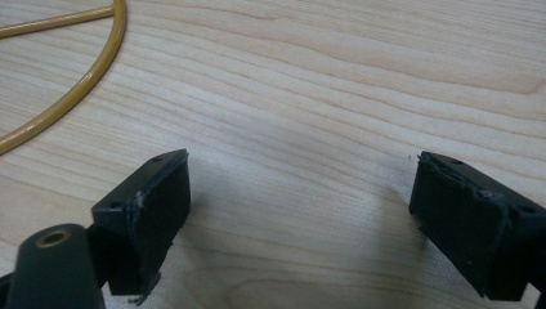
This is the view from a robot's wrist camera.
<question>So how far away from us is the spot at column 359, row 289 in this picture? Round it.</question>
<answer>about 11 cm</answer>
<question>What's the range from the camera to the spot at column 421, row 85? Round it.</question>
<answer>about 15 cm</answer>
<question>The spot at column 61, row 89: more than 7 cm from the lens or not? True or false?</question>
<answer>true</answer>
